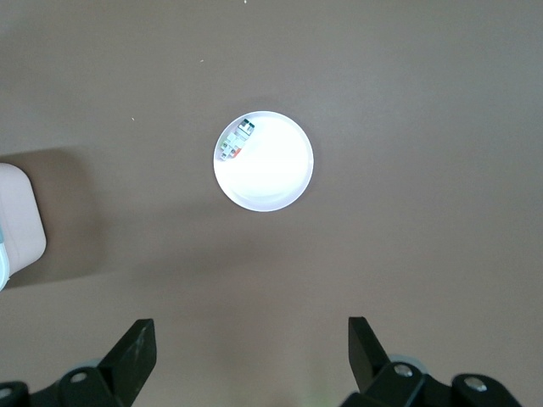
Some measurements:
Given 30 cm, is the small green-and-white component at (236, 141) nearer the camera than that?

No

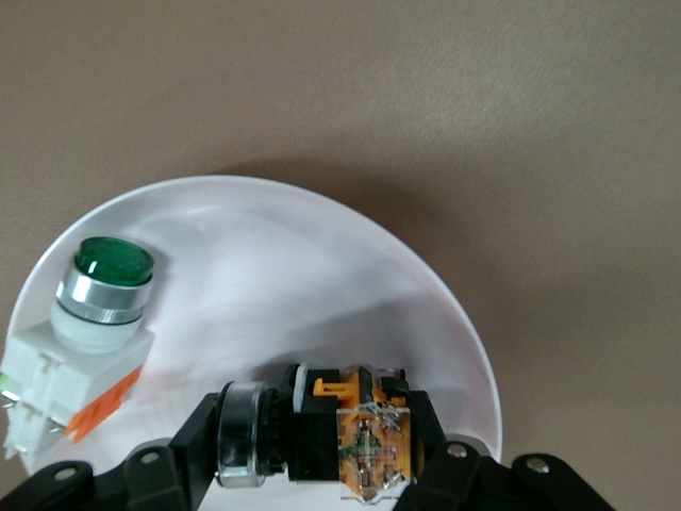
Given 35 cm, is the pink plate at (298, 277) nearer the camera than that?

Yes

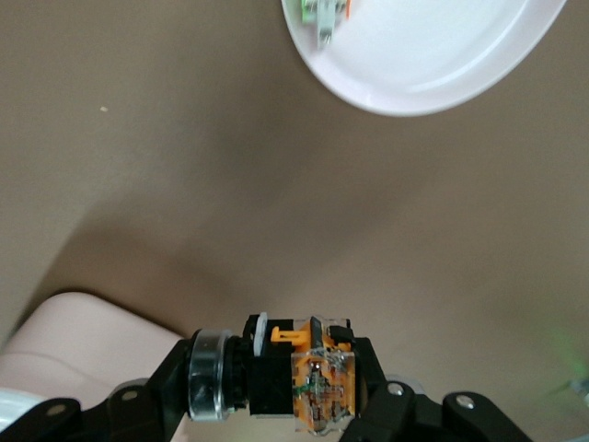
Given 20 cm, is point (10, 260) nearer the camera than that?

No

